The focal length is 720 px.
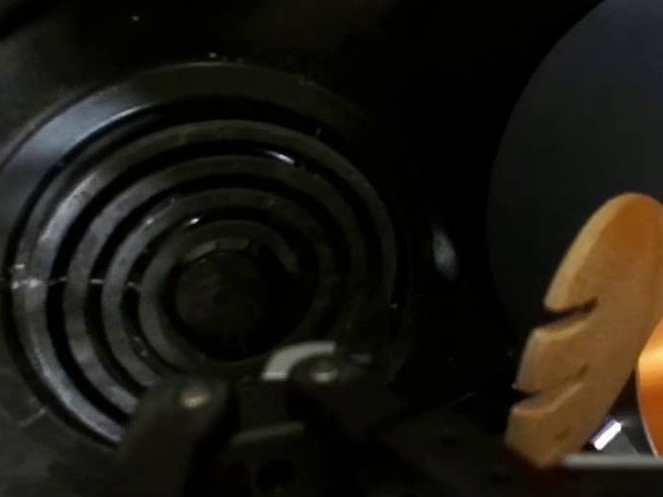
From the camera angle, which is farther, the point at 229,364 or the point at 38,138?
the point at 229,364

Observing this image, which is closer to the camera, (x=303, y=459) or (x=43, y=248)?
(x=303, y=459)

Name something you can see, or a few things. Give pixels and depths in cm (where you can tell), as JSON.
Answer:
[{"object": "spoon", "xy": [597, 320]}, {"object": "pot", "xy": [597, 102], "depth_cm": 24.3}]

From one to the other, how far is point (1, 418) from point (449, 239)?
7.62 inches

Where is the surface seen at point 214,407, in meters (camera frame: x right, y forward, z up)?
(-0.016, 0.109, -0.023)

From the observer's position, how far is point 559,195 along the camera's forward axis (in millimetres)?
249

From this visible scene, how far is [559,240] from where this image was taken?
248 millimetres

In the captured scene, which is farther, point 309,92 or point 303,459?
point 309,92

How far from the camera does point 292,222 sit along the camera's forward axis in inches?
11.76

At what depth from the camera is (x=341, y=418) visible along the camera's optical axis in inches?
4.14

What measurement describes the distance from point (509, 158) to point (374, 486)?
0.216 metres

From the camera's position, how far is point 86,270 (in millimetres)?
283

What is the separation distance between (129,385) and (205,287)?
1.96 inches

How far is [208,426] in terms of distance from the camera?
0.106 meters

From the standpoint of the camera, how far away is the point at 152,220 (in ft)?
0.930

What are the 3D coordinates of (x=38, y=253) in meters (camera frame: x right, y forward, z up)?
(-0.103, 0.278, -0.001)

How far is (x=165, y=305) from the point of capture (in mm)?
298

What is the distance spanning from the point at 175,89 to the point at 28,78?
0.047 meters
